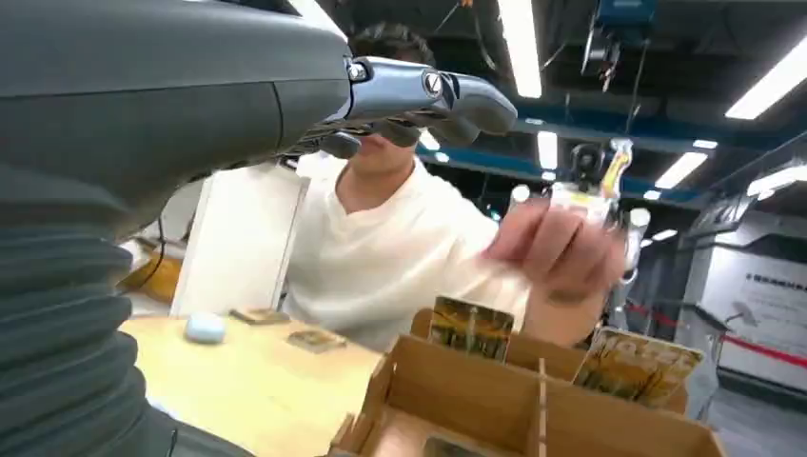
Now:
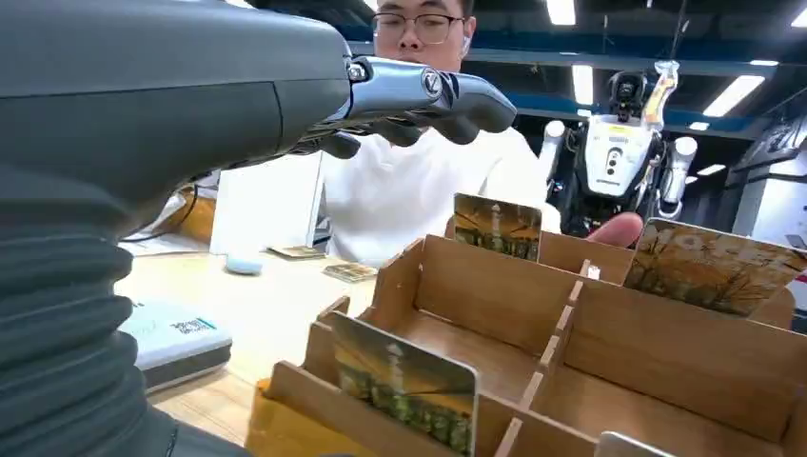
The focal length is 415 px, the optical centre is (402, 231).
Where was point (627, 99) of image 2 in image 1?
[587, 169]
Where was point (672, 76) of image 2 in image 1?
[626, 153]
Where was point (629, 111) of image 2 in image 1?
[589, 182]
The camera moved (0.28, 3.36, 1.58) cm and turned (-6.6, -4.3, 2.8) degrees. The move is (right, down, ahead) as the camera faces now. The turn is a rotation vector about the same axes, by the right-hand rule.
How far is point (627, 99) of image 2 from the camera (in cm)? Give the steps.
In image 1: (587, 169)
Lens distortion: small
With the camera's turn undone = (587, 169) rotated by (6.6, 4.3, -2.8) degrees = (627, 105)
Shift in y = 105 - 99 = 6 px, too small to triangulate
Depth ≈ 186.2 cm
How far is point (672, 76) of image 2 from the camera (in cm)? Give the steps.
In image 1: (626, 153)
Lens distortion: small
With the camera's turn undone = (626, 153) rotated by (6.6, 4.3, -2.8) degrees = (670, 85)
Shift in y = 85 - 76 = 9 px, too small to triangulate
Depth ≈ 172.2 cm
